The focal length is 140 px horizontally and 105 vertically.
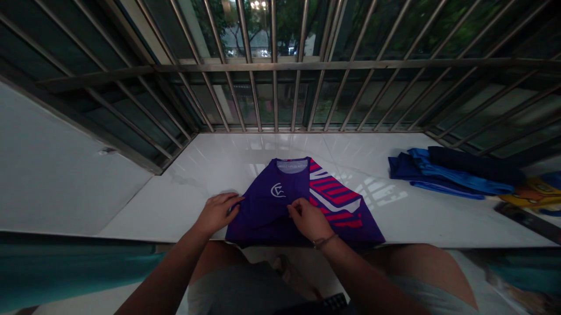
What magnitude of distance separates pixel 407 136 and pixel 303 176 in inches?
32.80

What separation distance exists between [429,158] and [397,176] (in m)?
0.140

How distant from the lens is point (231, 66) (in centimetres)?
53.1

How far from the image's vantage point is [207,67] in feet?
1.812

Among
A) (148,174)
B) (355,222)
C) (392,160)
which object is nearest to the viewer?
(355,222)

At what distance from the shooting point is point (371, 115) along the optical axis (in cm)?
75.2

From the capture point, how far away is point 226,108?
2.079 m

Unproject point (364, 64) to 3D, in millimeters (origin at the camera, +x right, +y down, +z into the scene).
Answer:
(344, -457, 528)

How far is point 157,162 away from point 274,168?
546 mm

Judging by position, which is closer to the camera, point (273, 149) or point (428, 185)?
point (428, 185)

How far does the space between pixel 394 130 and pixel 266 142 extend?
81.8 centimetres

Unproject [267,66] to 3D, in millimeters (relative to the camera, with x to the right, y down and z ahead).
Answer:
(-35, -447, 530)

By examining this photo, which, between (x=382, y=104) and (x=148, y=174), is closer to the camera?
(x=148, y=174)

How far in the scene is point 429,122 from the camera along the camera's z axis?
834 millimetres

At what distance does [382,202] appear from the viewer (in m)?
1.441

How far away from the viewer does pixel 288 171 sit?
0.603m

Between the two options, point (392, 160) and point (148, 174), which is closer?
point (148, 174)

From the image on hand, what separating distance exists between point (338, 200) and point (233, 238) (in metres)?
0.380

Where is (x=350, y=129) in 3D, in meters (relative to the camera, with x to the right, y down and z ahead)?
(0.459, -0.196, 0.849)

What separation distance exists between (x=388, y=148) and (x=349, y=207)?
818 millimetres

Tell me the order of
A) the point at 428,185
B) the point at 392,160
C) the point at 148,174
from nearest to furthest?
the point at 428,185 < the point at 148,174 < the point at 392,160

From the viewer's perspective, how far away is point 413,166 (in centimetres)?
55.7

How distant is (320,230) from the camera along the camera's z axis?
326mm
